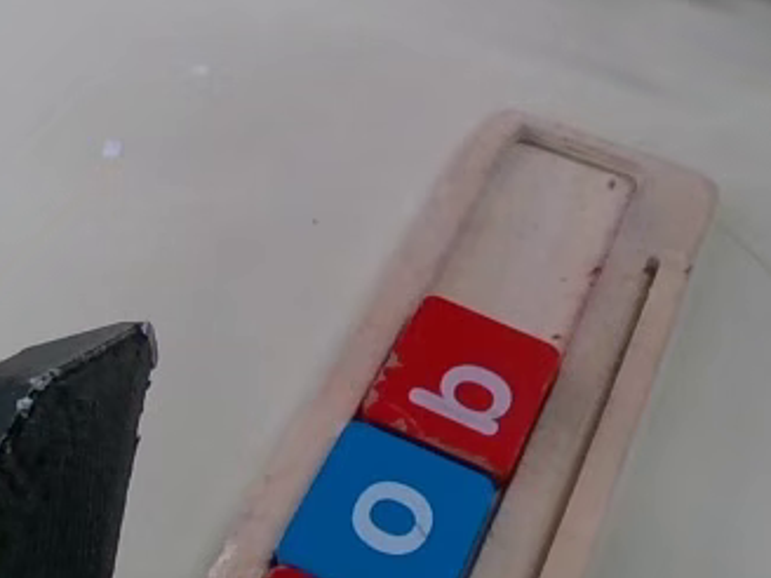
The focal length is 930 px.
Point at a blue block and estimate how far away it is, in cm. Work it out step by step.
Pixel: (391, 522)
Edge pixels: (312, 485), (472, 561)
Span in the image = √((472 - 312)² + (561 - 485)²) = 177 px
Physical span ≈ 3.1 cm
Distance from the camera = focal length · physical span / span in the image = 930 · 3.1 / 177 = 16.3 cm
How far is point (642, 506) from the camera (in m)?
0.178
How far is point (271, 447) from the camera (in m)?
0.183
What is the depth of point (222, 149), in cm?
23.0
